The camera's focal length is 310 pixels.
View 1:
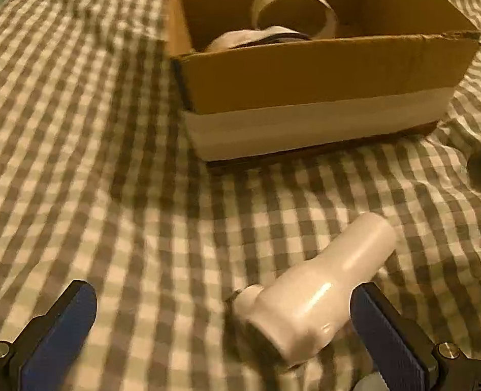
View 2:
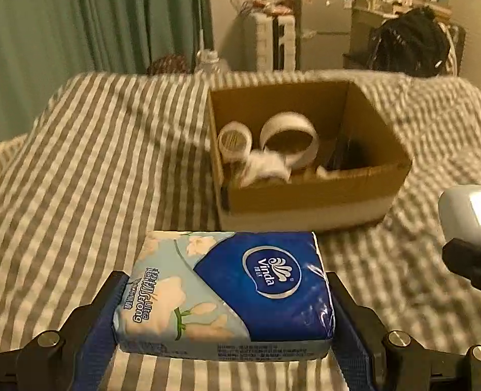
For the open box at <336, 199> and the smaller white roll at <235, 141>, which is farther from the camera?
The smaller white roll.
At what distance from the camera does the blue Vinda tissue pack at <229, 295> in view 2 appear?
About 10 cm.
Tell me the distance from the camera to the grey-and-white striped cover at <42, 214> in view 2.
About 26 cm.
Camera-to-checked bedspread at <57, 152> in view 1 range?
About 21 cm.
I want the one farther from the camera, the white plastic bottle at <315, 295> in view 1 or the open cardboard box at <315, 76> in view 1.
The open cardboard box.
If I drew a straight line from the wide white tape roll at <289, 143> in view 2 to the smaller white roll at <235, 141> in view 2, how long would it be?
About 12 cm.
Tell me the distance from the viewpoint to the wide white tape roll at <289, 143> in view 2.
About 47 cm.
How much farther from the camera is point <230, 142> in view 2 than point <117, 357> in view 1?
27 cm.
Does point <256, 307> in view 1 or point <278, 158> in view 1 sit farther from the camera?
Point <278, 158> in view 1.
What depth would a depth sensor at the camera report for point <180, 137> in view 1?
About 26 cm.
